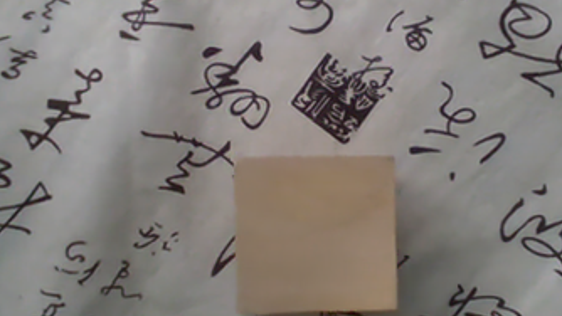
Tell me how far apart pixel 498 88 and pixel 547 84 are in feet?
0.074

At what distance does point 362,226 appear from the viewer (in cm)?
28.3

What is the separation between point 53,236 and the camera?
1.091ft

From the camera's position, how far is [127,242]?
1.095 feet

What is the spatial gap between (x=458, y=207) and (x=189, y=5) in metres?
0.150

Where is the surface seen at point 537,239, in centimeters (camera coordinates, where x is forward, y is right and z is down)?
(34.1, 11.7, 3.7)

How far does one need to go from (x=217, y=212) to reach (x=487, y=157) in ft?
0.406

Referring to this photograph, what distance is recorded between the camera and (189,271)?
33.5 centimetres

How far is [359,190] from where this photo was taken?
0.927ft

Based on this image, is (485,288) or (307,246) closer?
(307,246)

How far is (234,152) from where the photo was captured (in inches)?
13.25

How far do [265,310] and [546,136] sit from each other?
0.508ft

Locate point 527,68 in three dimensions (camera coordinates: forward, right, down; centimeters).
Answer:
(34.1, 11.2, -4.1)

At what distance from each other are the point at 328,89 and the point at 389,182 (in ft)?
0.231

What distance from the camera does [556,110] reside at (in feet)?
1.120

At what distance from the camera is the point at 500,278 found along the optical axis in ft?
1.117

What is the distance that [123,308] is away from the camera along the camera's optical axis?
1.094 ft

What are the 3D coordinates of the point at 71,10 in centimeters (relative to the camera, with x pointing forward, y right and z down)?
(33.4, -9.0, -6.3)

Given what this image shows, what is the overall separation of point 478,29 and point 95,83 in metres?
0.171

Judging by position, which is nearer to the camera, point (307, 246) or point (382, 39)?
point (307, 246)
